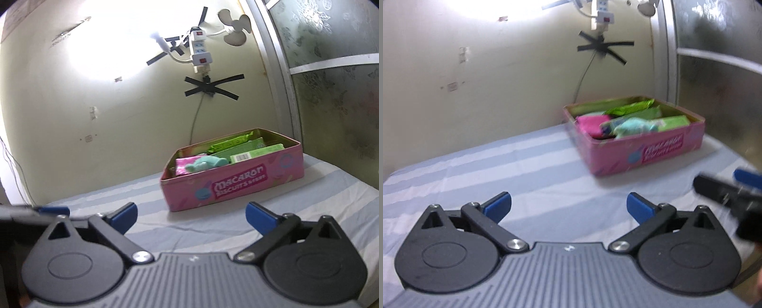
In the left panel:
The depth of the spot at pixel (258, 273) is 47 millimeters.
The image puts the mint soft toy @ (206, 163) at a depth of 334 millimeters.
The pink rectangular biscuit tin @ (237, 187) has a depth from the camera of 324 millimeters.
The image puts the spot at pixel (158, 97) at a depth of 582 millimeters.
